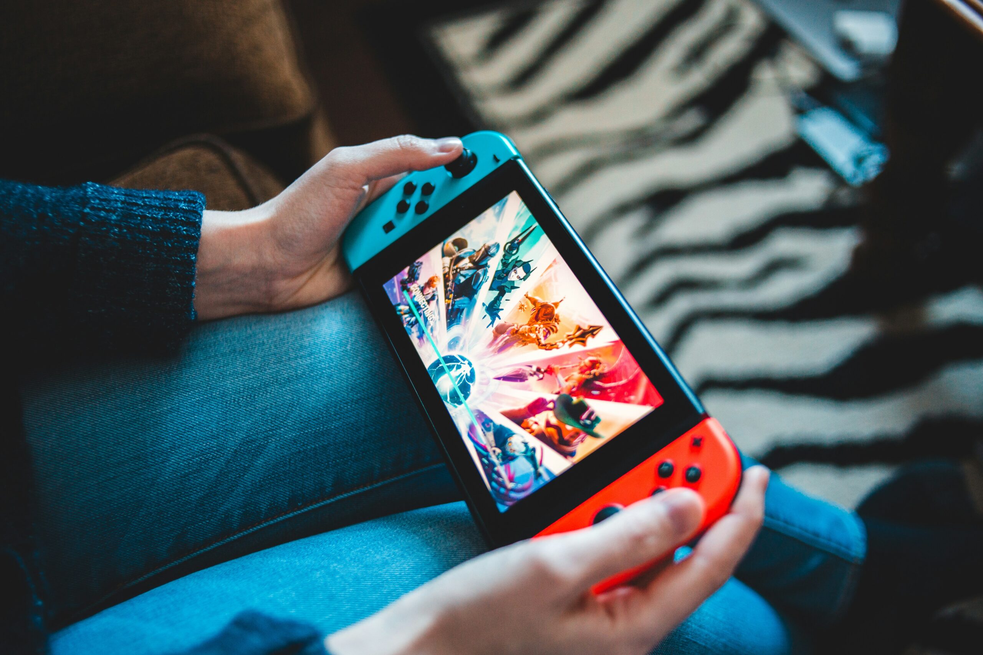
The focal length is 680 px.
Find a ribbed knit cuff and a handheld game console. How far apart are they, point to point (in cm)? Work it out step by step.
Ribbed knit cuff: pixel (138, 263), depth ~ 33.7 cm
Handheld game console: pixel (527, 352), depth ~ 32.6 cm
Gap in the image plane ~ 19.8 cm
Depth gap = 33.7 - 32.6 = 1.1 cm
Distance = sqrt(gap in the image plane**2 + depth gap**2) = sqrt(19.8**2 + 1.1**2) = 19.8 cm
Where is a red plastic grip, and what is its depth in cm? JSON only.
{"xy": [648, 480], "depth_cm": 29.4}
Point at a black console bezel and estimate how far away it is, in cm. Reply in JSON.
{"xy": [611, 308], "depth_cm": 31.3}
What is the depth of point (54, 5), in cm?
40.5
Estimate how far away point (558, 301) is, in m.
0.326
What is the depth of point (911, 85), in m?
0.442
